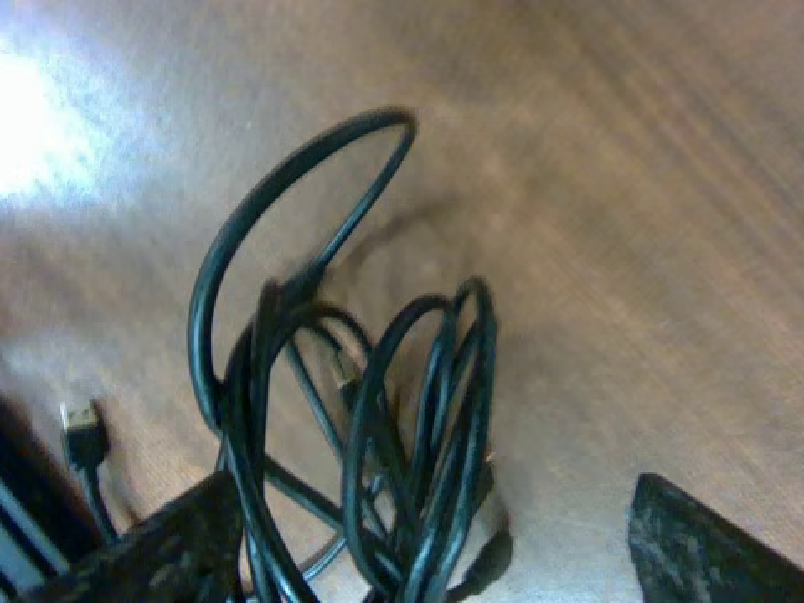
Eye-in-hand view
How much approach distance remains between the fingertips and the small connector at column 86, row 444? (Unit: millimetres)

136

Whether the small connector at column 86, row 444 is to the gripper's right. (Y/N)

N

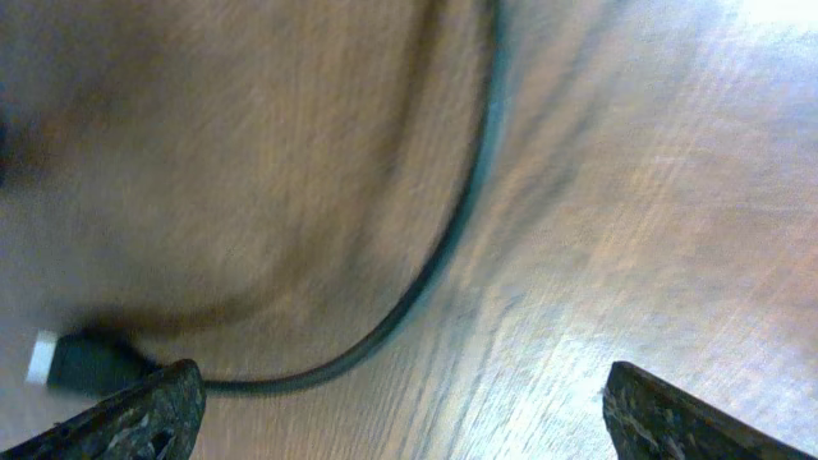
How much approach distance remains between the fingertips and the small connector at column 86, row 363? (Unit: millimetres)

47

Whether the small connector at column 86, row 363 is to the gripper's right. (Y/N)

N

